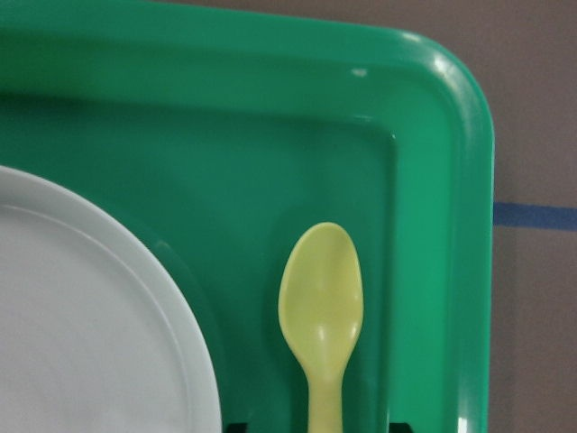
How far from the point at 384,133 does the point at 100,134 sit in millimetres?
112

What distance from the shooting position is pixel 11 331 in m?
0.15

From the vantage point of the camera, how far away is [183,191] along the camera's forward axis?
0.16m

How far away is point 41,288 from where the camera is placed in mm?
150

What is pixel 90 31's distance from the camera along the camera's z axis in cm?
13.2

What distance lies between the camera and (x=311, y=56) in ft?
0.46

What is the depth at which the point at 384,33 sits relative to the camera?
0.461 feet

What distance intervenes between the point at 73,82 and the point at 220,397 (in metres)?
0.13

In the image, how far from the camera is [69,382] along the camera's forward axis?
0.488ft

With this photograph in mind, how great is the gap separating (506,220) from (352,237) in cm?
6.8

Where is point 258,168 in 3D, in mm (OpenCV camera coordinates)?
(-12, -20, 167)

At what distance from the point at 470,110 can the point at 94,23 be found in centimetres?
12.7

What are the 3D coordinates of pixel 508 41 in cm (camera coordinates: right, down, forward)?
(9.6, -7.7, 18.3)

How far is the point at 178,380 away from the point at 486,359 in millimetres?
106

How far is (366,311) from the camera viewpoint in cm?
16.7

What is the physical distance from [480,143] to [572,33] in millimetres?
95

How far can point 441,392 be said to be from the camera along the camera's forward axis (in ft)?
0.47

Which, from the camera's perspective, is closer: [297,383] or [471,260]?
[471,260]

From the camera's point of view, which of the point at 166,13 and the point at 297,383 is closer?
the point at 166,13

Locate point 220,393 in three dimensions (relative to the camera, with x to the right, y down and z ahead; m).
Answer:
(-0.026, 0.067, 0.160)
